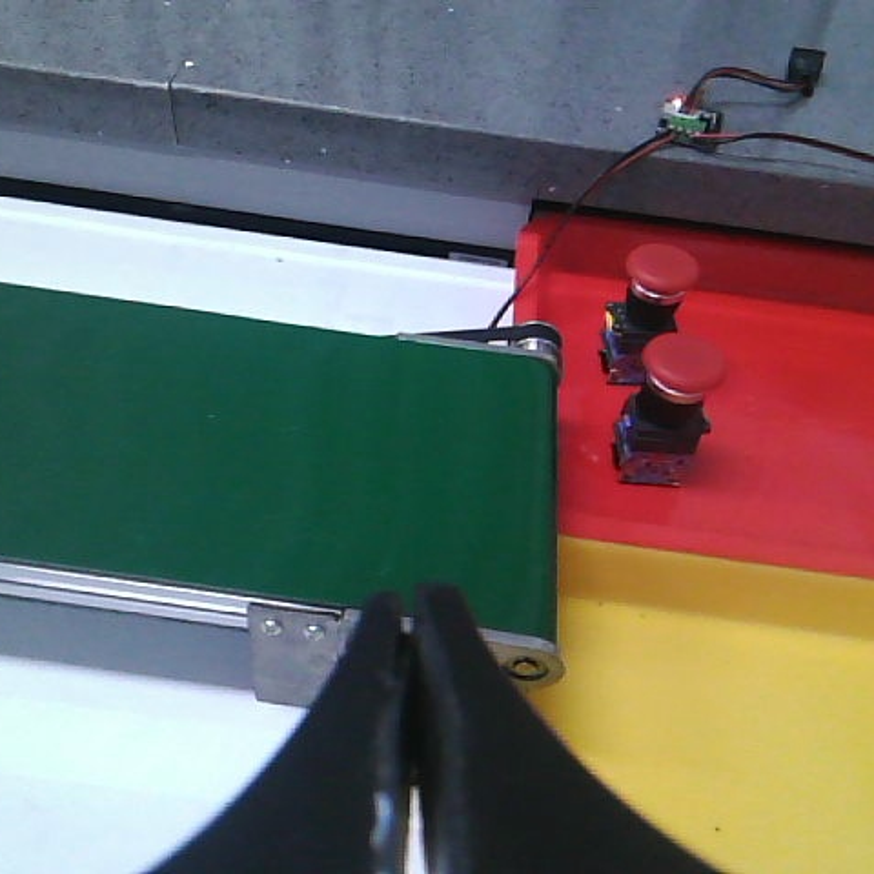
<question>Give three numbers, x, y, z, in m: the position of the round red button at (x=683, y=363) relative to the camera, with axes x right, y down, z forward.</question>
<answer>[0.129, -0.024, 0.414]</answer>
